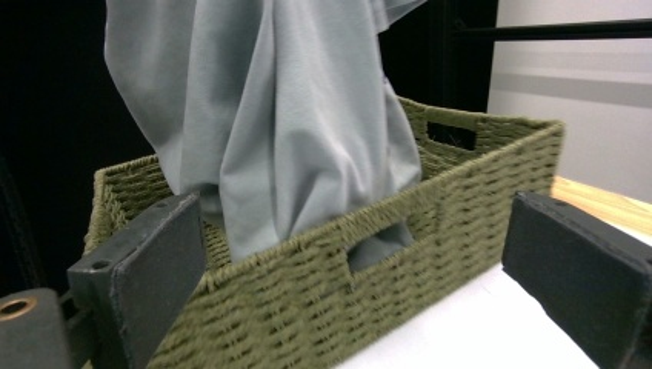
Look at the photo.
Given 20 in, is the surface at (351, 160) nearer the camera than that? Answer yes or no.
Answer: yes
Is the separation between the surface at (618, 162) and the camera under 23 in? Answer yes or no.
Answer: no
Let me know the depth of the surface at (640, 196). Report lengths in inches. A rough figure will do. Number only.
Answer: 46
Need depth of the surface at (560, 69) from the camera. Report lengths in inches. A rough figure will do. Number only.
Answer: 50
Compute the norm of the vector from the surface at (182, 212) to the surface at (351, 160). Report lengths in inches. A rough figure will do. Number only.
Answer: 6
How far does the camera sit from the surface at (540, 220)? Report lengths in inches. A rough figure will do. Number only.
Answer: 3
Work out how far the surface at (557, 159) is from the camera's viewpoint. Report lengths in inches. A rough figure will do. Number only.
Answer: 12
